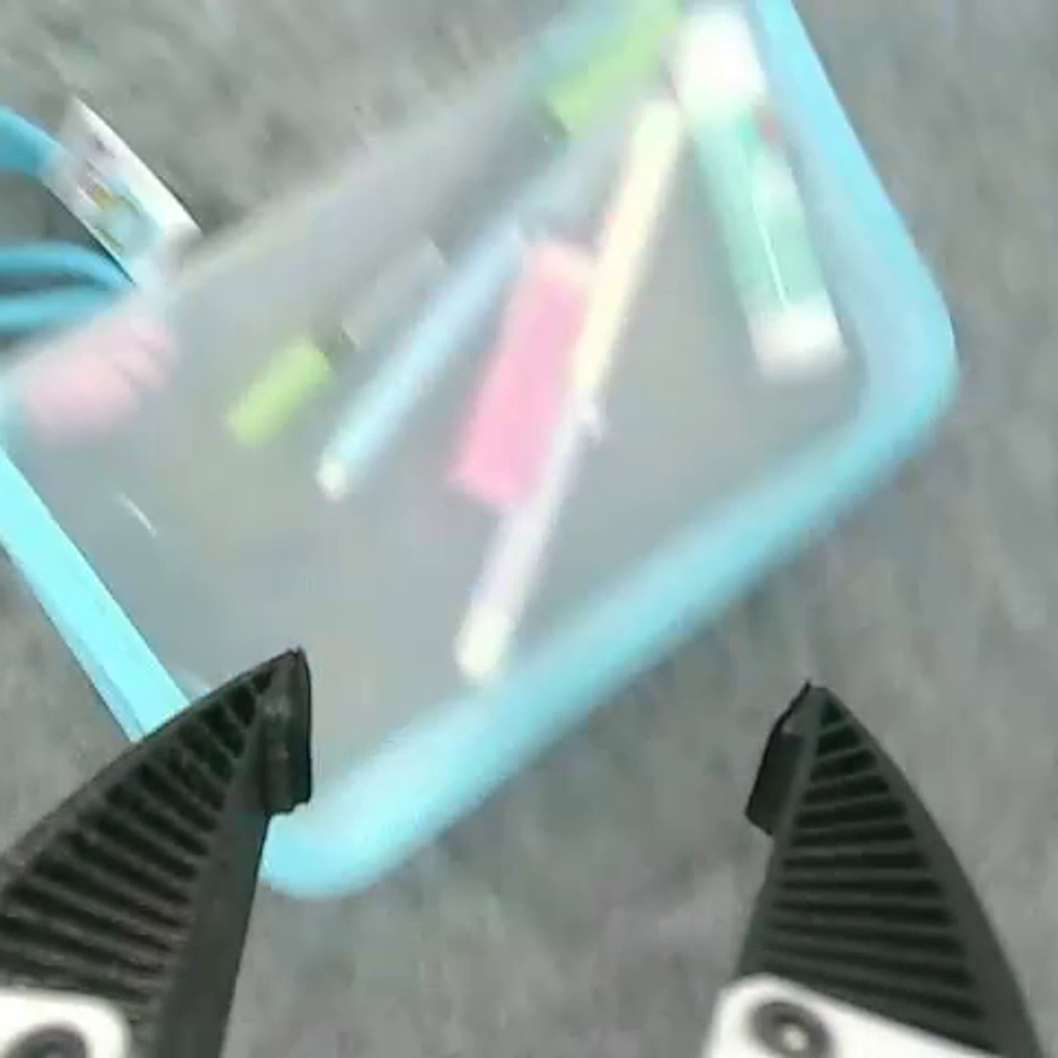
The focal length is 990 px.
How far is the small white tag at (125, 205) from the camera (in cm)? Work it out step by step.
Physical size ≈ 3.7 cm
Endpoints: (58, 135), (171, 254)
Size in the image = √((171 - 58)² + (254 - 135)²) = 164 px
Depth = focal length · physical size / size in the image = 990 · 3.7 / 164 = 22.3 cm
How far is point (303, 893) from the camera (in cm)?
22.6
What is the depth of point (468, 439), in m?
0.239
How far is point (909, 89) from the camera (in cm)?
27.0
